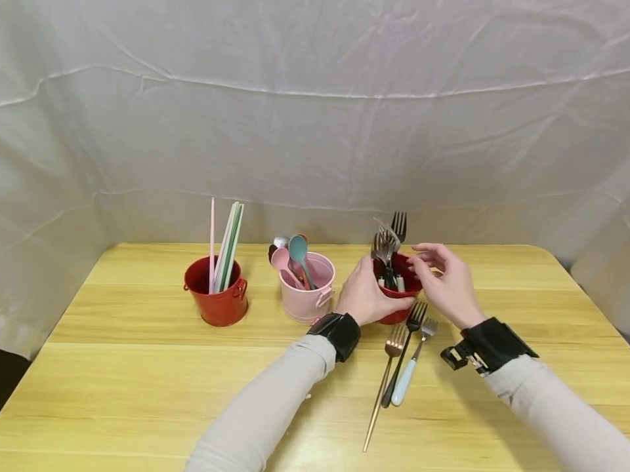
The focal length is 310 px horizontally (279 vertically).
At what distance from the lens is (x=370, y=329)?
570 millimetres

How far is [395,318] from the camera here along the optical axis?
23.08 inches

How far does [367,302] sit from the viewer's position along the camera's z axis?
0.486 m

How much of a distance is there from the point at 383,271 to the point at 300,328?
189mm

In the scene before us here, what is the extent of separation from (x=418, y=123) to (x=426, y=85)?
5.9 centimetres

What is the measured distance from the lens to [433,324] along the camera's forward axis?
0.584 metres

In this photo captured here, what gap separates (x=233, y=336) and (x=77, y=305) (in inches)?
12.83

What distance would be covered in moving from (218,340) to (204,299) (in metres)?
0.086

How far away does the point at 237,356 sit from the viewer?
1.693 feet

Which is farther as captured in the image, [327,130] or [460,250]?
[460,250]

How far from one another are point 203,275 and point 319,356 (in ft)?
0.859

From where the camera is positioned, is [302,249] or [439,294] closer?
[439,294]

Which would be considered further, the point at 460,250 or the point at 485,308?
the point at 460,250

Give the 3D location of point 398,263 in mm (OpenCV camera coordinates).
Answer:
(146, 54, 570)

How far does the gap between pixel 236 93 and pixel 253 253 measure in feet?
1.247

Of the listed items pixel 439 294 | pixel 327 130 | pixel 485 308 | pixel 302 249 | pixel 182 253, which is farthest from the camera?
pixel 182 253

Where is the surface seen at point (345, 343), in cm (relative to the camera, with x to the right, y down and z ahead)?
(4.0, 15.9, 42.5)

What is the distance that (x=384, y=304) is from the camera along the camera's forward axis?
0.495 meters

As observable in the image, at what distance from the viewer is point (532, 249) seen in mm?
742

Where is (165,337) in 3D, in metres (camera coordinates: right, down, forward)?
(-0.267, 0.201, 0.535)

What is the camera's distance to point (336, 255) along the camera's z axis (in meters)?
0.732

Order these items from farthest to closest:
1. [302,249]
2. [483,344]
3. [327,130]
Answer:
1. [302,249]
2. [327,130]
3. [483,344]

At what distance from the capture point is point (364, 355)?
0.537 metres
